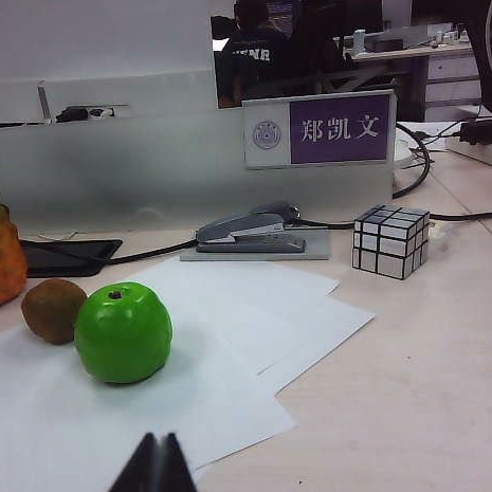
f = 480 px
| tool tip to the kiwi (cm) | 36.7 |
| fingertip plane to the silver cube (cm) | 36.9 |
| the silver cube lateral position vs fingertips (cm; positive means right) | 19.2 |
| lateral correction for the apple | left |
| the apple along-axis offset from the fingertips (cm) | 21.6 |
